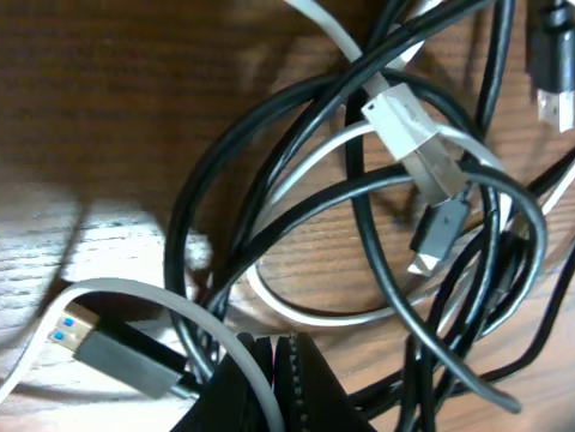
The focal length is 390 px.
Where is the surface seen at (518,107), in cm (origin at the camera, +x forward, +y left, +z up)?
(12.9, -7.5, 3.5)

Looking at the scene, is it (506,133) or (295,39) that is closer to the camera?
(295,39)

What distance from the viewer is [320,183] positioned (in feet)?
0.375

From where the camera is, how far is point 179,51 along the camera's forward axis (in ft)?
0.276

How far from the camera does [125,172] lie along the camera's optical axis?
9.2 centimetres

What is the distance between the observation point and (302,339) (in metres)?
0.087

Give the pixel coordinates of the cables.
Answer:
[404, 120]

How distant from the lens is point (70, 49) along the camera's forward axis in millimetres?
77

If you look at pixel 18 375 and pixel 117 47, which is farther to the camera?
pixel 18 375

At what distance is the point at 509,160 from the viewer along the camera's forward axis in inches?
5.47

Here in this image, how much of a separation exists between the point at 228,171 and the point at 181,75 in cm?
2.6

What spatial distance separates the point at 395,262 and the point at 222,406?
97mm

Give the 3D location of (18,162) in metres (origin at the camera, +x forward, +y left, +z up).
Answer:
(0.083, 0.059, 0.012)

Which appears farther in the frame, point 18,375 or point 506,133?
point 506,133

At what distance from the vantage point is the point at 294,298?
0.438ft

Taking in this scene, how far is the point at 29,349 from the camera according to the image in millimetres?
101

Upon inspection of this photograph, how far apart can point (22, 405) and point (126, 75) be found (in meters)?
0.104

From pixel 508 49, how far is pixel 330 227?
7.4cm
